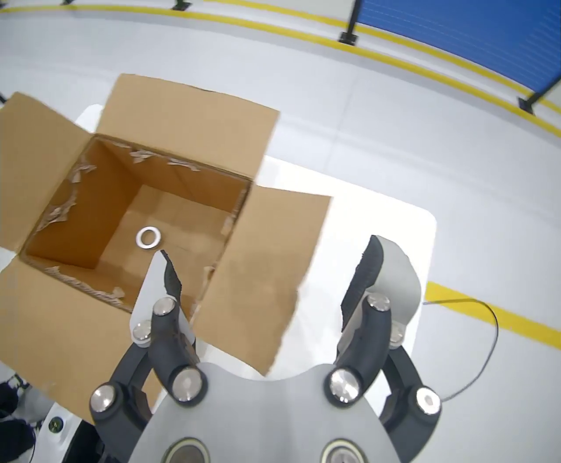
(1) What's the distance to the box at (185, 127) from the camera position?
Solution: Roughly 0.344 m.
(2) does the spot at pixel (490, 324) sit closer to the lens than the spot at pixel (92, 252) does
Answer yes or no.
Solution: No.
(3) What's the range from the camera to the spot at pixel (457, 404)?
Solution: Roughly 0.850 m.
(4) Do you think the spot at pixel (450, 157) or the spot at pixel (335, 64) is closer to the camera?
Solution: The spot at pixel (450, 157).
